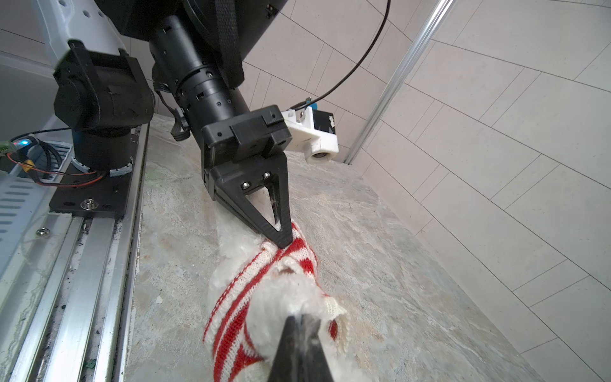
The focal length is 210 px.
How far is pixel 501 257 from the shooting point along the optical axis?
0.533m

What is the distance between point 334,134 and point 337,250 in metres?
0.271

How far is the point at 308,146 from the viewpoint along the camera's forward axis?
0.235m

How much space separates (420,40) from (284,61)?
0.472 meters

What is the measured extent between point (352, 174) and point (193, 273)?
2.238ft

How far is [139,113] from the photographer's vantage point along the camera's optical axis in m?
0.276

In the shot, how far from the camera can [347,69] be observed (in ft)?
2.344

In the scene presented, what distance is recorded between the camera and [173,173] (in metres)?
0.398

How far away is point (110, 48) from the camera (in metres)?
0.243

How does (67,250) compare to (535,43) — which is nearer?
(67,250)

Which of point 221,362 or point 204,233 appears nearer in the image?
point 221,362

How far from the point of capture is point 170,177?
38.7cm

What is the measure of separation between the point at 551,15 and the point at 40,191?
1008mm

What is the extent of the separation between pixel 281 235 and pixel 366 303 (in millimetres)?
266

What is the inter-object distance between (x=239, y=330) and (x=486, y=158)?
2.378 ft

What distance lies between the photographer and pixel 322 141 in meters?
0.225

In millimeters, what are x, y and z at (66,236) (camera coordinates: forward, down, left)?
(245, 31, 260)

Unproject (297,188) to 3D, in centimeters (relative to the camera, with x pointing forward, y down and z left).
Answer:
(55.9, -3.9, -0.7)

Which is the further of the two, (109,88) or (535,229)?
(535,229)

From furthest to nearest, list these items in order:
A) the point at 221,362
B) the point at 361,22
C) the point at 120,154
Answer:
the point at 361,22 > the point at 120,154 > the point at 221,362

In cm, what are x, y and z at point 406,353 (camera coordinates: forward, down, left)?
(33.9, 21.8, -17.7)

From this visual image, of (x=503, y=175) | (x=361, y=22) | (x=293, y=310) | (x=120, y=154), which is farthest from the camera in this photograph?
(x=361, y=22)

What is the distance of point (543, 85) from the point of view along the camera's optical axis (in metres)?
0.499
